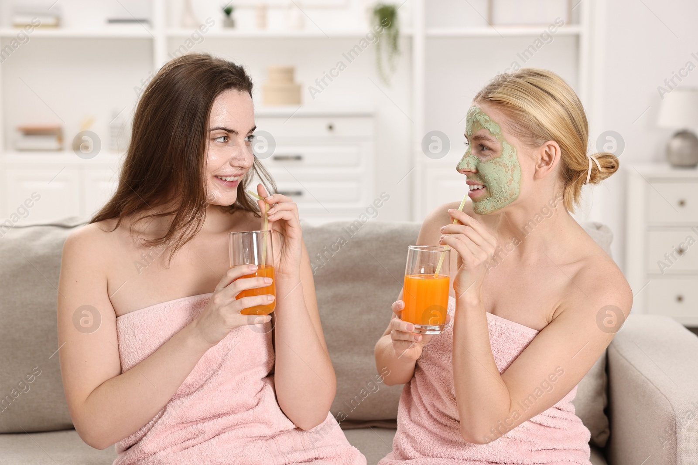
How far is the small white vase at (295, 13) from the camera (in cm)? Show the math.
Endpoints: (295, 1), (295, 29)
Actual size ≈ 20.4 cm
Size in pixels = 29 - 1 = 28 px
Focal length ≈ 630 px
Depth = focal length × actual size / size in pixels = 630 × 20.4 / 28 = 459.0 cm
